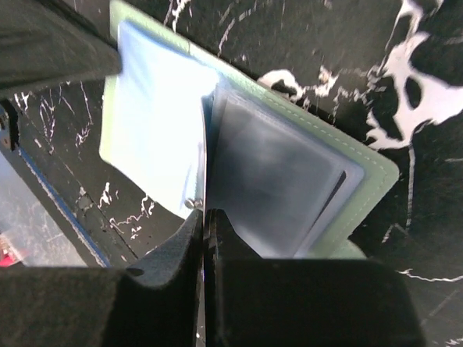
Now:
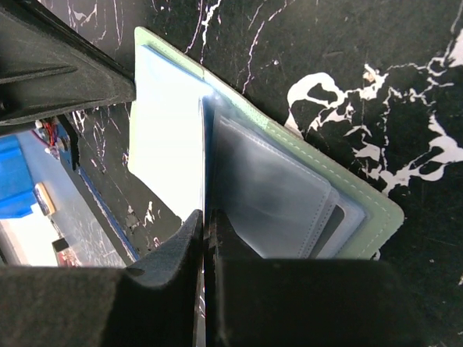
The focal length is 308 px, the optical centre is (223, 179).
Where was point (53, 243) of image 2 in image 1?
out of view
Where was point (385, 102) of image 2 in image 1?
[334, 99]
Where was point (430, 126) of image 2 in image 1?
[368, 120]
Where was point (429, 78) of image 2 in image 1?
[368, 83]
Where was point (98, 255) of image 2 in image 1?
[40, 240]
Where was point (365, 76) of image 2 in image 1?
[320, 76]
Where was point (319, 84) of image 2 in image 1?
[282, 80]
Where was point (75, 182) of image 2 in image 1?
[13, 164]
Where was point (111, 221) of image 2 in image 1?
[59, 204]
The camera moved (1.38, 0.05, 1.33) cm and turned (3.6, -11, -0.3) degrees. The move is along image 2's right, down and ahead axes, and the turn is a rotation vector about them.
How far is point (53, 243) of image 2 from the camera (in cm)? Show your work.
In image 1: out of view, so can't triangulate
Depth ≈ 73.6 cm
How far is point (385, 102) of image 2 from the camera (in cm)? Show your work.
In image 1: (334, 99)
Lens distortion: small
With the camera's turn undone = (334, 99) rotated by (-3.6, 11, 0.3) degrees = (405, 114)
Shift in x = 405 − 385 = 20 px
Pixels from centre = 405 − 223 = 182 px
Depth = (focal length × move right − pixels from centre × move ahead) / shift = (308 × 1.38 − 182 × 1.33) / 20 = (425.04 − 242.06) / 20 = 182.98 / 20 = 9.1 cm
